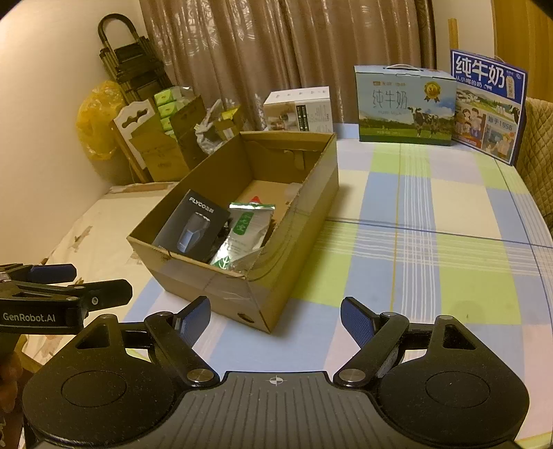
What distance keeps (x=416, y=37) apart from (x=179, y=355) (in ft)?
5.205

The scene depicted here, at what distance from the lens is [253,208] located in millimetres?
441

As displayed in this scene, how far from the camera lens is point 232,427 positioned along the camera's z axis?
4.0 cm

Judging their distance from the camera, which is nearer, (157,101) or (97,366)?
(97,366)

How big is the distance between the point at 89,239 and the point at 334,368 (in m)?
1.333

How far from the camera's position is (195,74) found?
1.501 metres

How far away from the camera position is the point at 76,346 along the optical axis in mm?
57

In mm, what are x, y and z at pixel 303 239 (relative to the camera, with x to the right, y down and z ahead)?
(38, 2, 367)

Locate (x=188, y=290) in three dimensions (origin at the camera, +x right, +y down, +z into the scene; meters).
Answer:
(-0.123, 0.073, 0.341)

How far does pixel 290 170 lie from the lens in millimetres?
526

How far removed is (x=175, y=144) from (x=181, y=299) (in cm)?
95.9

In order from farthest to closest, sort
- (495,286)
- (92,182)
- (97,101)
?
(92,182), (97,101), (495,286)

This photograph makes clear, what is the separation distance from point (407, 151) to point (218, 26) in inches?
58.01

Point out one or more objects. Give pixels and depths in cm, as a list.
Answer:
- green label (243, 223): 39.9 cm
- open cardboard box (241, 296): 27.1 cm
- black FLYCO shaver box (194, 227): 37.1 cm

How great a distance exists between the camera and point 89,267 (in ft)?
3.057

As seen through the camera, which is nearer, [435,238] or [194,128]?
[435,238]

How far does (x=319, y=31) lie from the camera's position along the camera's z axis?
1.122 m

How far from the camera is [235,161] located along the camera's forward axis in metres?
0.521
